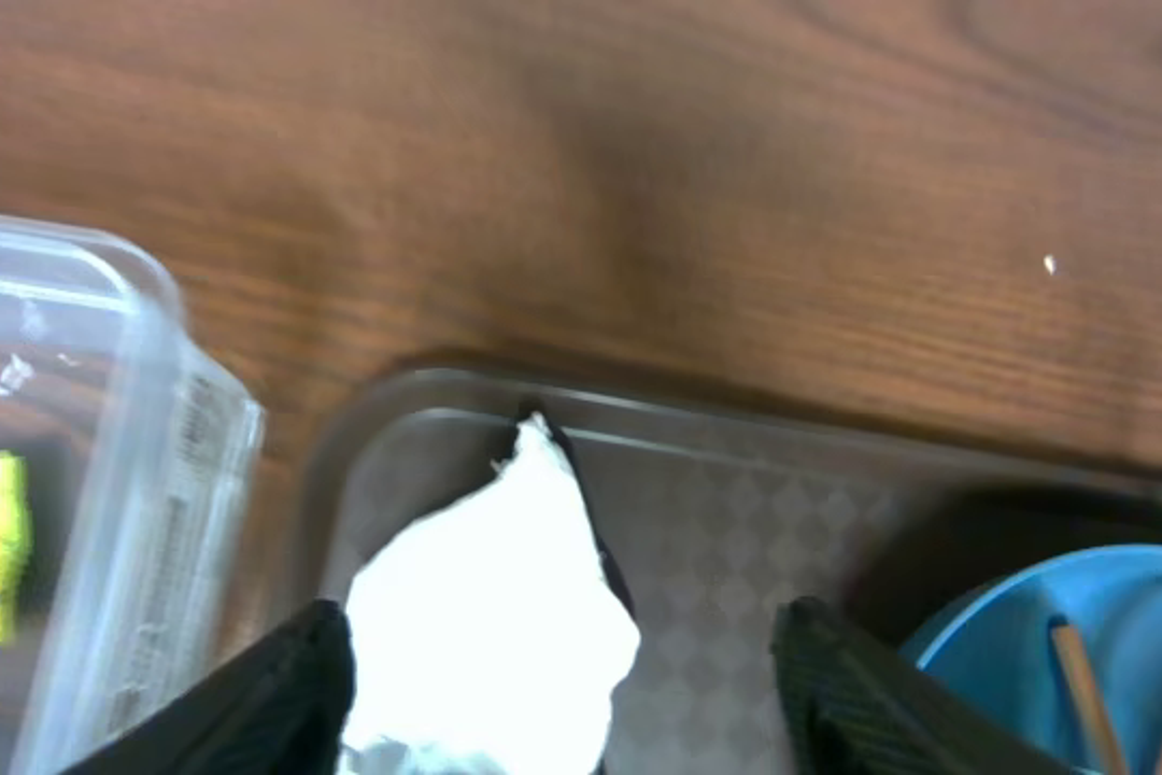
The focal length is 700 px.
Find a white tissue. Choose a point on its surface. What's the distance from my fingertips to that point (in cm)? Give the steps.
Where the fingertips would meet: pixel (553, 636), depth ≈ 9.5 cm
White tissue: pixel (493, 625), depth ≈ 20.1 cm
Ahead = object depth − fingertip depth = 20.1 − 9.5 = 10.6 cm
Right of the fingertips ≈ -1.8 cm
Down from the fingertips ≈ 3.5 cm
Straight-line distance = √(ahead² + right² + down²) = √(10.6² + (-1.8)² + 3.5²) = 11.3 cm
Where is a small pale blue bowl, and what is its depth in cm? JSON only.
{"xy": [1135, 593], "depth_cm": 22.7}
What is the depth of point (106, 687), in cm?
14.4
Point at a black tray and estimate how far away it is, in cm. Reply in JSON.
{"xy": [760, 509], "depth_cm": 24.7}
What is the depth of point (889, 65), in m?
0.292
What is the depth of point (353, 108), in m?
0.267
